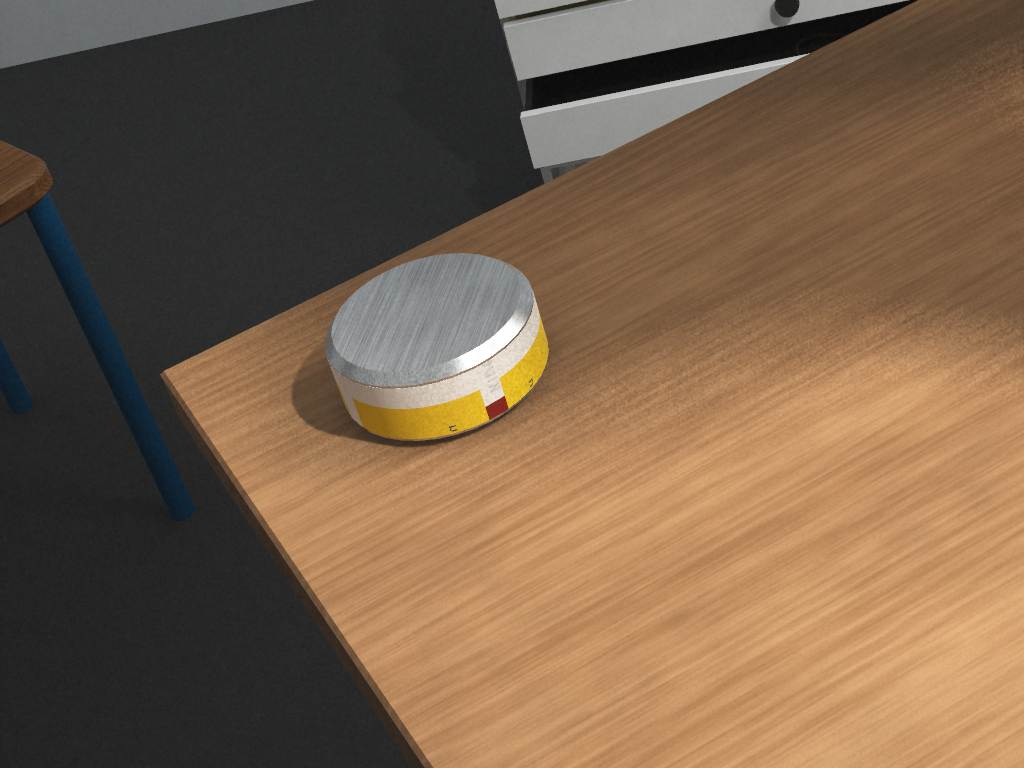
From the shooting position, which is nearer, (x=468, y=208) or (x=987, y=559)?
(x=987, y=559)

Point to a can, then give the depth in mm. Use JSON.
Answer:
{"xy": [437, 347], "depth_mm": 691}

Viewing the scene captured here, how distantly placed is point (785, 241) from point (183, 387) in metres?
0.261

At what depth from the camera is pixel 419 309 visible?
715mm

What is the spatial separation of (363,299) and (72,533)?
4.760 feet

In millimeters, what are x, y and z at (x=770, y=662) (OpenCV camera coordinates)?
(81, 88, 572)

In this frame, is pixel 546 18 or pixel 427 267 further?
pixel 546 18

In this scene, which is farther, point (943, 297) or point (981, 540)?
point (943, 297)

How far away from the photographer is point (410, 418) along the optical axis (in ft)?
2.274

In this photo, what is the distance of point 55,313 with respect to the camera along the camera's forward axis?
2500 mm

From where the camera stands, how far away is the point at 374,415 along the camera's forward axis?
701mm

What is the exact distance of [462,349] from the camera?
2.250 feet

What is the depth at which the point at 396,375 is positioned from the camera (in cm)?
68.5

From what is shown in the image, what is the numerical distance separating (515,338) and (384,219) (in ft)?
5.947

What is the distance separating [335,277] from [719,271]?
66.23 inches

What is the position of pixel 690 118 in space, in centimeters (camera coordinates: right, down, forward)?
(8.4, -12.4, 85.1)

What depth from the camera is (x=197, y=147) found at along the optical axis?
279.3 cm

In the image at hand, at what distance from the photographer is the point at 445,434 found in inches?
27.42
